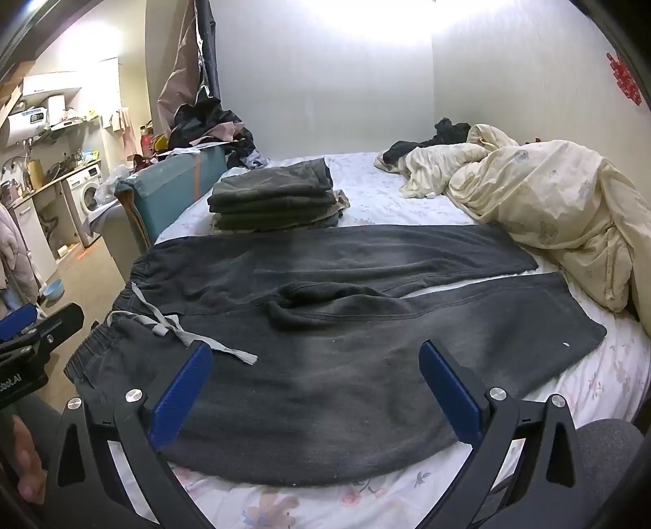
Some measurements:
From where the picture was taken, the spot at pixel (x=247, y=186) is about 552 millimeters away.
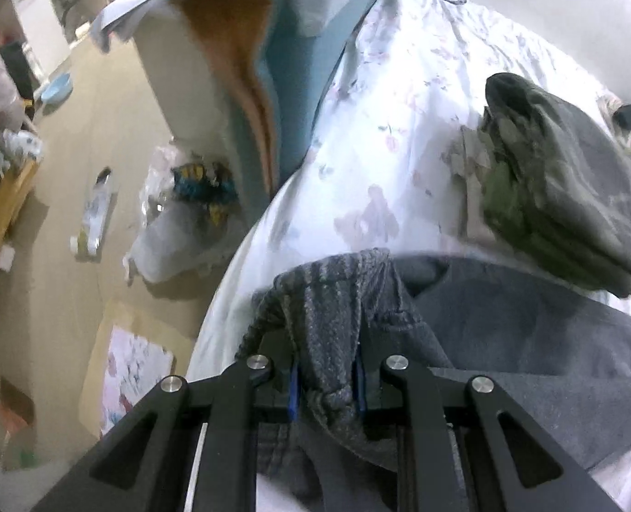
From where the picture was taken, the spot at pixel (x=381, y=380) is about 77 millimeters away.
